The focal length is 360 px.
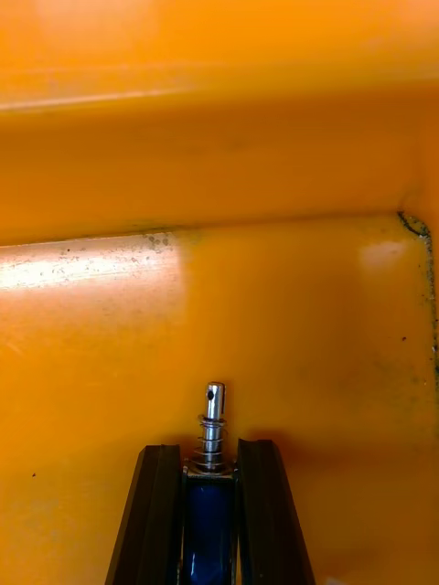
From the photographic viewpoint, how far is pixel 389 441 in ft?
0.343

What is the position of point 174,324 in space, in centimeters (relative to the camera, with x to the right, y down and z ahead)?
(-1.1, 1.2, 10.6)

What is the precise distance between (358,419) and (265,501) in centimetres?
4.2

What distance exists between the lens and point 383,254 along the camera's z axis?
10.5 centimetres

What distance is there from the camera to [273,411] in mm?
105

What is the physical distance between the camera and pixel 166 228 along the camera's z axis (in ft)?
0.337

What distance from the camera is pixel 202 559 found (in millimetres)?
89

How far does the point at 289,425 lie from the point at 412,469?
0.038m

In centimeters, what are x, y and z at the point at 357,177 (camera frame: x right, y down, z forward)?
(2.9, -2.1, 7.2)

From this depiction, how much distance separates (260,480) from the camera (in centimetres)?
8.4

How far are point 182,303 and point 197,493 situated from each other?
5.0cm

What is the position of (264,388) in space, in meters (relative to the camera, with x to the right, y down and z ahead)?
(0.016, 0.031, 0.106)

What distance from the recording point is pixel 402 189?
8.2cm

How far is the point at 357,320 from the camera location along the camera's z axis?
0.105 metres

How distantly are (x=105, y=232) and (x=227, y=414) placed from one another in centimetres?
6.4

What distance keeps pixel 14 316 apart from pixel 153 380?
4.6 cm

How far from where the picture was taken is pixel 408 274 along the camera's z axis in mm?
105

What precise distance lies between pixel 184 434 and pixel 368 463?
2.15 inches
